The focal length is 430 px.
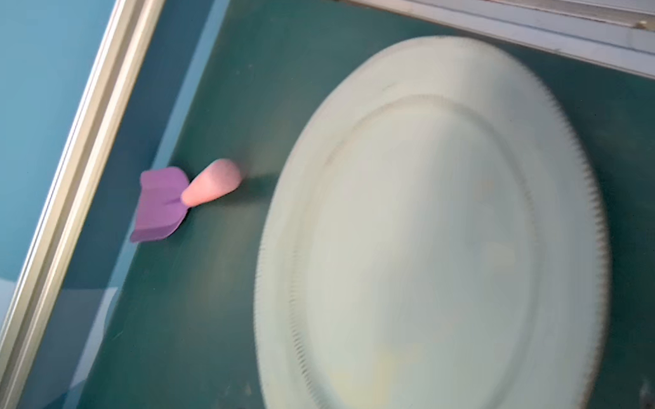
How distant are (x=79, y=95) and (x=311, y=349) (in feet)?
1.223

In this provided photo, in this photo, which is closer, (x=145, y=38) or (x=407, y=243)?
(x=407, y=243)

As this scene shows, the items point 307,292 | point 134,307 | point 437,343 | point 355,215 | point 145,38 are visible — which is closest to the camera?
point 437,343

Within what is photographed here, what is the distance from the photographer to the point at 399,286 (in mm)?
221

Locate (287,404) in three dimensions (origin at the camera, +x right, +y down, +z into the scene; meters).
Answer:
(-0.018, 0.106, 0.262)

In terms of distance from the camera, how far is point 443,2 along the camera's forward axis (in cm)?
27.8

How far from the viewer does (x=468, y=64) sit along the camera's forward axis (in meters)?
0.193

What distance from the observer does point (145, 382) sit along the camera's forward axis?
1.522ft

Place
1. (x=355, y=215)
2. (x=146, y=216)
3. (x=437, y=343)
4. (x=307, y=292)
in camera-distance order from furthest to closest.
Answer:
(x=146, y=216)
(x=307, y=292)
(x=355, y=215)
(x=437, y=343)

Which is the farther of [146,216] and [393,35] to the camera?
[146,216]

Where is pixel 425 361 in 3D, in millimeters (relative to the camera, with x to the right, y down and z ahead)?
(48, 70, 199)

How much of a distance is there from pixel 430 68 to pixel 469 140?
0.046 meters

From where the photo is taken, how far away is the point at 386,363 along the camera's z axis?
0.218 metres

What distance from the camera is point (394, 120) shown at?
236 mm

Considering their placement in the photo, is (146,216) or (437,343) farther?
(146,216)

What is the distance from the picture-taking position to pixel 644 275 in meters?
0.131

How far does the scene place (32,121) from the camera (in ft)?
1.620

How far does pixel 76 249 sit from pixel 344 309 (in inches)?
14.61

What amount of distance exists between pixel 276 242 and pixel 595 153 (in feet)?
0.678

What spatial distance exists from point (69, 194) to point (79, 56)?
0.414ft

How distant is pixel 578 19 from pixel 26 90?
1.617ft

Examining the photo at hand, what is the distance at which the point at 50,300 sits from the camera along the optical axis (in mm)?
514

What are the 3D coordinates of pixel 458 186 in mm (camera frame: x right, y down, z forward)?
(64, -8, 197)
